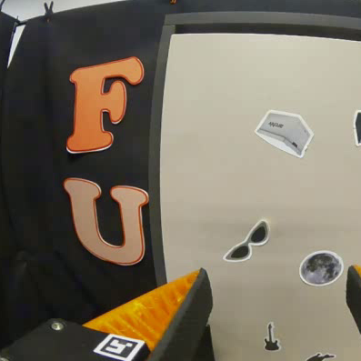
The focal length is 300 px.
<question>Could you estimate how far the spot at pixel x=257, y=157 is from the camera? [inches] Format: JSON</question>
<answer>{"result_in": 9.6}</answer>
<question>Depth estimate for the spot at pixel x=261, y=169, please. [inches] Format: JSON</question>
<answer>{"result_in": 9.6}</answer>
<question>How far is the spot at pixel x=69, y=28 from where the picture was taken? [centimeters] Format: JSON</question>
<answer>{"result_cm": 96.2}</answer>
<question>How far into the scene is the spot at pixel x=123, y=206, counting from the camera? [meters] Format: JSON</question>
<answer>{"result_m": 0.880}</answer>
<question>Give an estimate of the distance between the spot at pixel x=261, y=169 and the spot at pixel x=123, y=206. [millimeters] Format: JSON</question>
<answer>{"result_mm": 687}</answer>
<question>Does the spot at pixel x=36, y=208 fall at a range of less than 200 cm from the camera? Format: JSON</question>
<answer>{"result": true}</answer>
